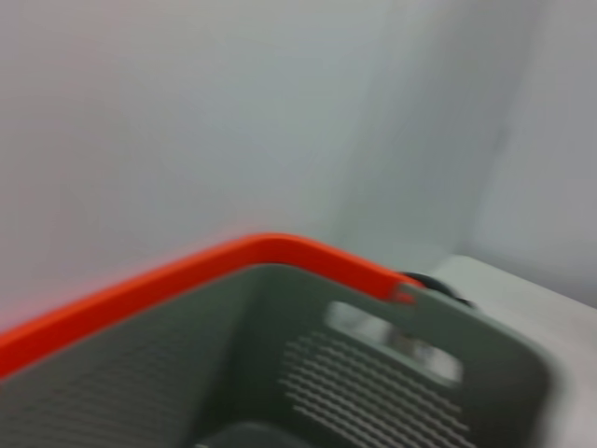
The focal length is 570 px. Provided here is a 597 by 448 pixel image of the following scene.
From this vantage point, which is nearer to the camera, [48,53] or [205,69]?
[48,53]

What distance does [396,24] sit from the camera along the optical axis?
490 mm

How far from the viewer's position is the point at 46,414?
0.34 m

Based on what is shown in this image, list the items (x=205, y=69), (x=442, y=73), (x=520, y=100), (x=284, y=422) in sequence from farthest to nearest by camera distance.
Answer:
(x=520, y=100) → (x=442, y=73) → (x=284, y=422) → (x=205, y=69)

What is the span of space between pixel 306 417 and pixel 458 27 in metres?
0.41

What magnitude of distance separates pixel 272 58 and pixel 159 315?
19.0 cm

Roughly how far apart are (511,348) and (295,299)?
16.6 cm

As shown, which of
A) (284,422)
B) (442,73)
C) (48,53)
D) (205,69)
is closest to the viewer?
(48,53)

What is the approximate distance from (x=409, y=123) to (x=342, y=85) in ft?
0.48

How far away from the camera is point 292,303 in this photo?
18.18 inches

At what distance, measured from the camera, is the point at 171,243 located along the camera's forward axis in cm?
38.6

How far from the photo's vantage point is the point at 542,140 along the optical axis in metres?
0.82

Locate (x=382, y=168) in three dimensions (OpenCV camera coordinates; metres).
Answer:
(0.093, -0.061, 0.583)

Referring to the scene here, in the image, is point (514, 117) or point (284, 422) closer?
point (284, 422)

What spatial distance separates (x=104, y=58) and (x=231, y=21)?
8.9 cm

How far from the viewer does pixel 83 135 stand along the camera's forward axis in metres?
0.30

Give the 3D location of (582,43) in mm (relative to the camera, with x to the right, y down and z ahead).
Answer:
(383, -244, 757)

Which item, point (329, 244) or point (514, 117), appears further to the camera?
point (514, 117)

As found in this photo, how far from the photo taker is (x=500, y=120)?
0.79 metres

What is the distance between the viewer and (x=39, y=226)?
0.999 feet

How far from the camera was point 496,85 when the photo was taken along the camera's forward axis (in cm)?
72.8

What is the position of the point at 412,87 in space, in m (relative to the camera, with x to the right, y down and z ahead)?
(0.118, -0.138, 0.559)

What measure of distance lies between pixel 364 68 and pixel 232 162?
0.513 ft
